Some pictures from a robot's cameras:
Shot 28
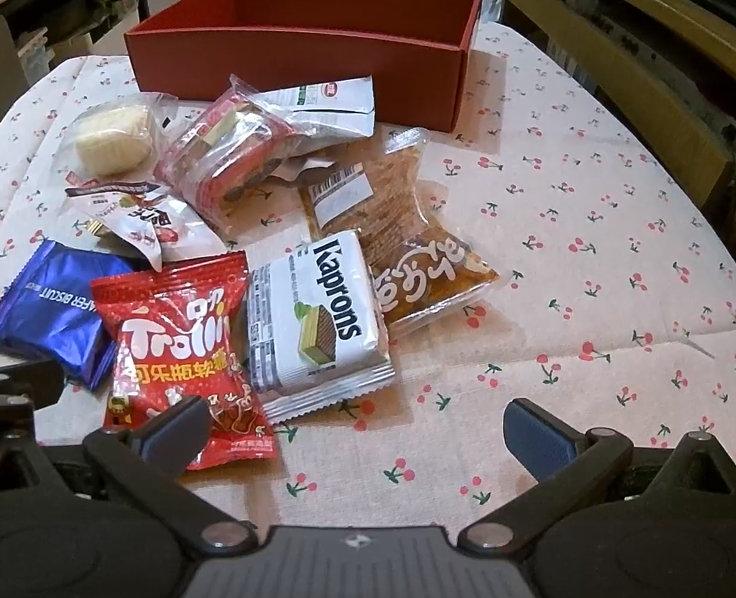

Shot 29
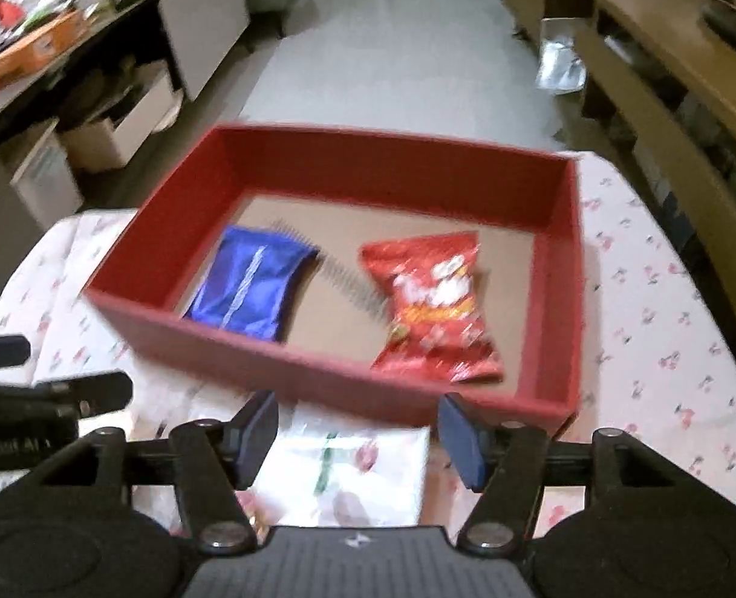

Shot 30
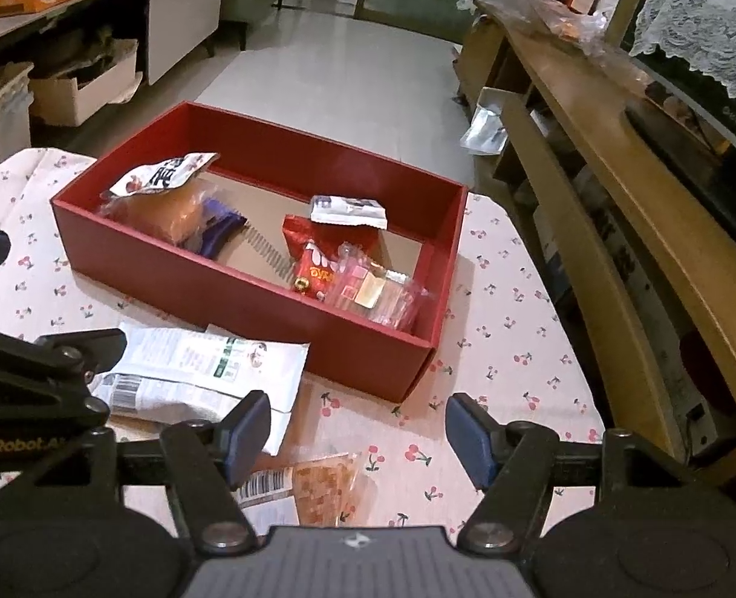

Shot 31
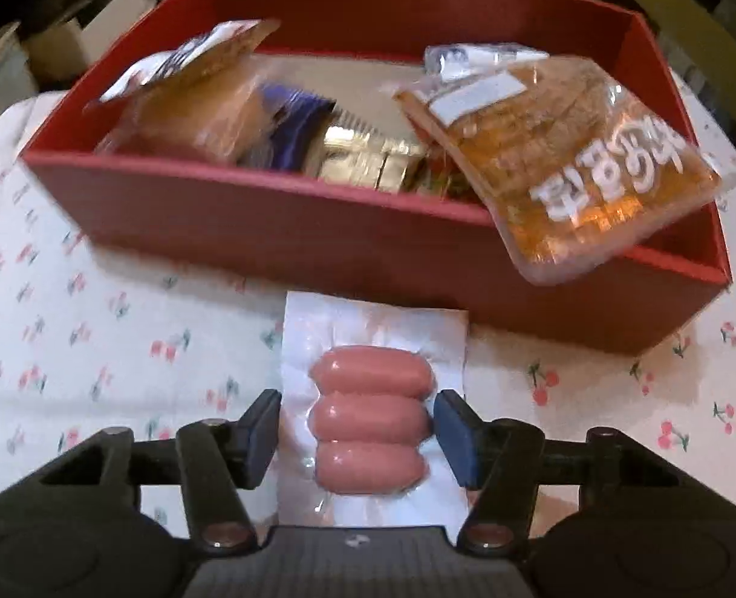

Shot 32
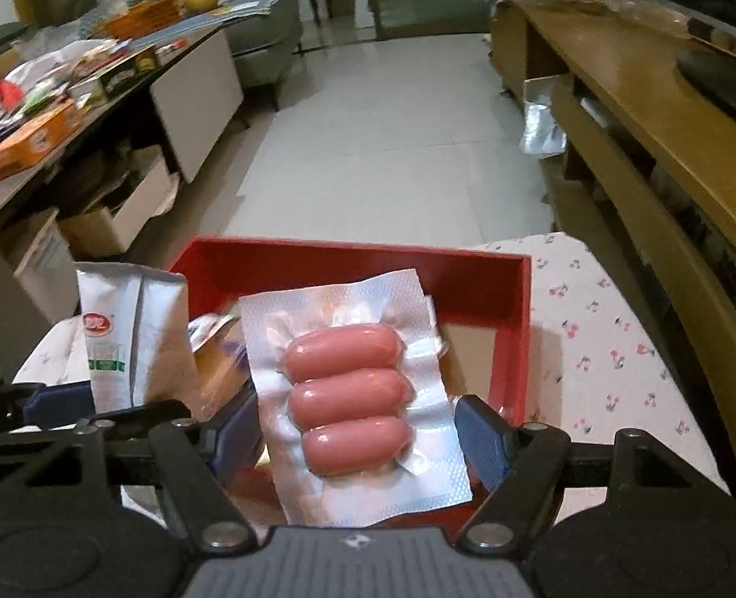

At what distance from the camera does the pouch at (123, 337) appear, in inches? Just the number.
6.9
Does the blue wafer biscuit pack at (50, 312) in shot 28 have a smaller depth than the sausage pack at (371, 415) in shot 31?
No
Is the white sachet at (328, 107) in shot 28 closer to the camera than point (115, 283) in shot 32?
No
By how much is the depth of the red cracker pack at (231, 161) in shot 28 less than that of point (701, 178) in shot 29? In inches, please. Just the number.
3.9
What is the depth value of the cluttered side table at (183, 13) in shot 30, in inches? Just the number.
39.0
